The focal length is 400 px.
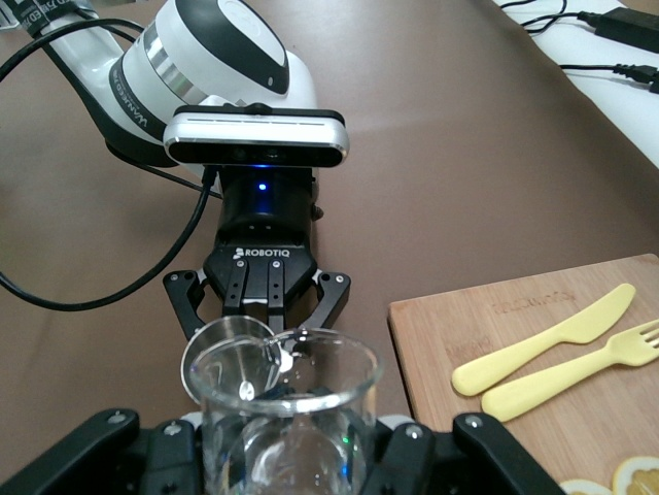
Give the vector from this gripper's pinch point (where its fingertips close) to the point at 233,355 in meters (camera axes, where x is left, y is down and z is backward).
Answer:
(0.025, -0.021, 0.019)

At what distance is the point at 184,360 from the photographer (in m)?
0.216

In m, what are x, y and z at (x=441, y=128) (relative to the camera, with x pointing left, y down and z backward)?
(-0.145, -0.161, -0.529)

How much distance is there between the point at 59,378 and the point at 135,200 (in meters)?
0.236

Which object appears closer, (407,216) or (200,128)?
(200,128)

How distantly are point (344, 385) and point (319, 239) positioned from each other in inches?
11.57

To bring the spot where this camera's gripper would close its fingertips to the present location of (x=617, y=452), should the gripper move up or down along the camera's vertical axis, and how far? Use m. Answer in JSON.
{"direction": "down", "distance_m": 0.070}

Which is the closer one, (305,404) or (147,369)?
(305,404)

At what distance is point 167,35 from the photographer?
0.828ft

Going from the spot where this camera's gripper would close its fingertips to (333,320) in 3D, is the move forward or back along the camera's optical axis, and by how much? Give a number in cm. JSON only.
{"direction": "forward", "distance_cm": 8.3}

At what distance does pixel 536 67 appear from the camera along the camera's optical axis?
0.598 metres

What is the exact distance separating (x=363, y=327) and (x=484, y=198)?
0.671 feet

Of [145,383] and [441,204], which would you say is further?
[441,204]

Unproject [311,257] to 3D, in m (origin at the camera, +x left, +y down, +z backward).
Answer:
(0.013, 0.005, -0.259)

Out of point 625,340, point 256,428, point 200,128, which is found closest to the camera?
point 256,428

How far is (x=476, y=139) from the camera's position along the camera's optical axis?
50.4cm

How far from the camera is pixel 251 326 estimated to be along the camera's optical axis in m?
0.223

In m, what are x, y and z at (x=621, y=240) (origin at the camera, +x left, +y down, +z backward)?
(-0.277, -0.008, -0.378)

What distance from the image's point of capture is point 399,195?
0.456 m

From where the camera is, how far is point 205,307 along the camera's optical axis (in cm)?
37.9

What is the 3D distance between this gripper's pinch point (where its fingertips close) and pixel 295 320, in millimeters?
142

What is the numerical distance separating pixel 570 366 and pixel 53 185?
653mm

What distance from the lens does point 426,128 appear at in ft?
1.748

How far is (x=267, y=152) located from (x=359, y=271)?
0.627ft

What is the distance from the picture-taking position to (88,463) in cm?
9.0

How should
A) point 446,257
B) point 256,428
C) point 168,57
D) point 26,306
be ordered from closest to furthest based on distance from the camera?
1. point 256,428
2. point 168,57
3. point 446,257
4. point 26,306

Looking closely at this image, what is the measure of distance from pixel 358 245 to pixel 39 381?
12.74 inches
